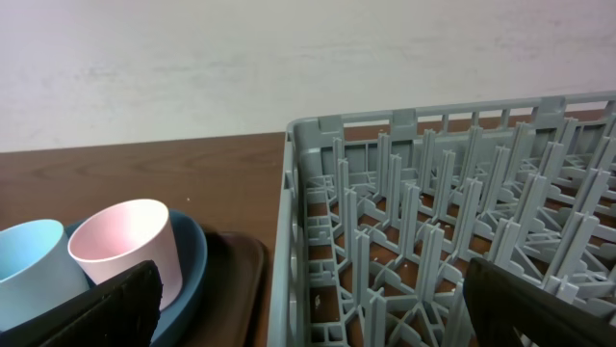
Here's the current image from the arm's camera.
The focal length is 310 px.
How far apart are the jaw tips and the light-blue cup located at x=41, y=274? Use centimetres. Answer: It's 24.0 centimetres.
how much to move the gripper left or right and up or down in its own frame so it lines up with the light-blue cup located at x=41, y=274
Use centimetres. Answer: The gripper should go 19.6 centimetres to the left and 9.3 centimetres down.
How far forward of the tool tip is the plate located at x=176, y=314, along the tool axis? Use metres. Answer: Roughly 0.092 metres ahead of the tips.
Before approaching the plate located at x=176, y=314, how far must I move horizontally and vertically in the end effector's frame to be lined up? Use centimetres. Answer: To line the gripper up with the plate located at x=176, y=314 in its own frame, it should move 9.5 centimetres to the left and 11.9 centimetres down.
